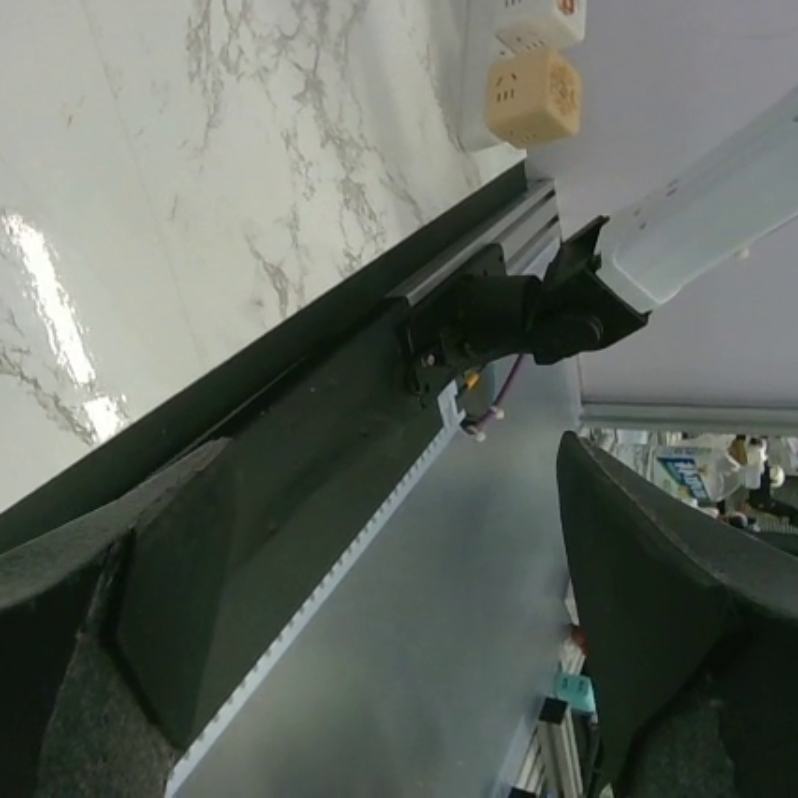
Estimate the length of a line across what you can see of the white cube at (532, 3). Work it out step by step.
True size ≈ 7.4 cm
Edge pixels: (496, 5), (585, 1)
Size in pixels = √((585 − 496)² + (5 − 1)²) = 89 px
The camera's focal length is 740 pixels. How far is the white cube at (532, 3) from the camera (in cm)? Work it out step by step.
Distance from the camera = focal length × true size / size in pixels = 740 × 7.4 / 89 = 61.5 cm
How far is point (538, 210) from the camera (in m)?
0.791
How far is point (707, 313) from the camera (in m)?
0.827
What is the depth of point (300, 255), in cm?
42.4
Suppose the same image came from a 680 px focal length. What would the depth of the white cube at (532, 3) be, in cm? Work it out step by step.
Distance from the camera = focal length × true size / size in pixels = 680 × 7.4 / 89 = 56.5 cm
